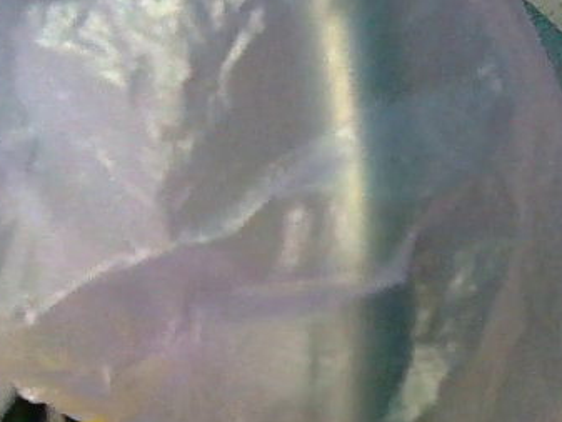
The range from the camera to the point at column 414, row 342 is 65mm.
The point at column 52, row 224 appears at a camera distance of 70mm.
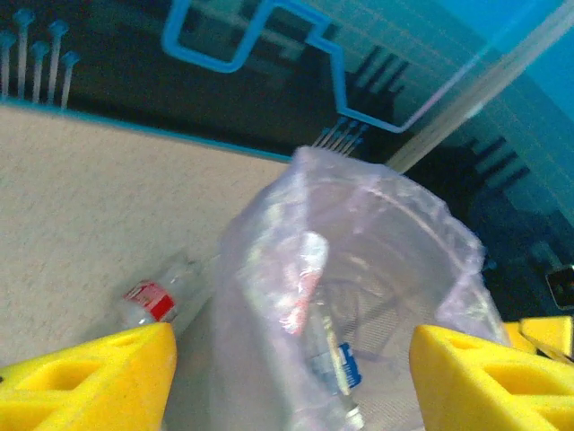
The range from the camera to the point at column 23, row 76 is 502mm.
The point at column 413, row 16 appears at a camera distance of 607mm.
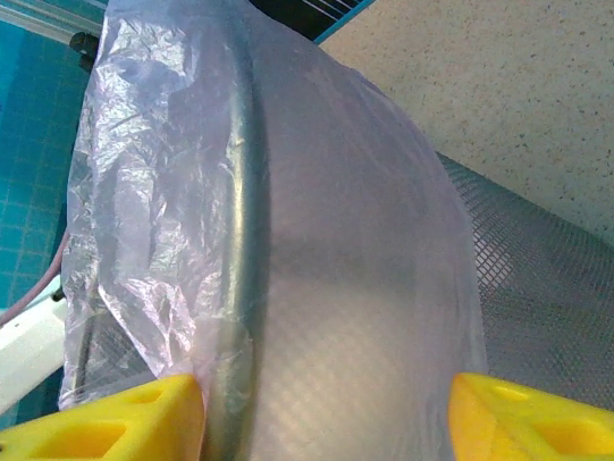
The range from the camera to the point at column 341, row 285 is 99mm.
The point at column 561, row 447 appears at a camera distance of 70mm.
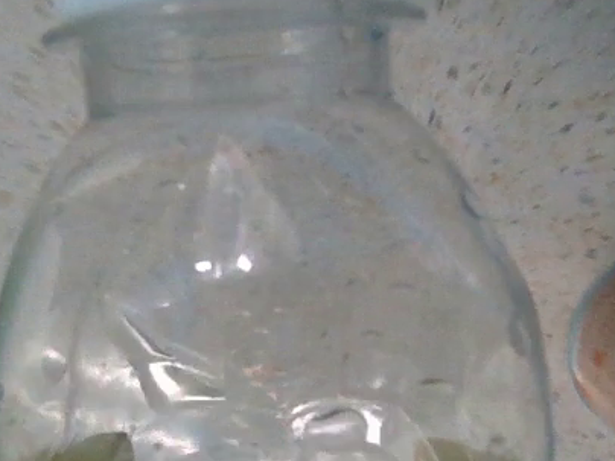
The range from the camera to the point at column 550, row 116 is 197mm.
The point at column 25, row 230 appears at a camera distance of 206mm.
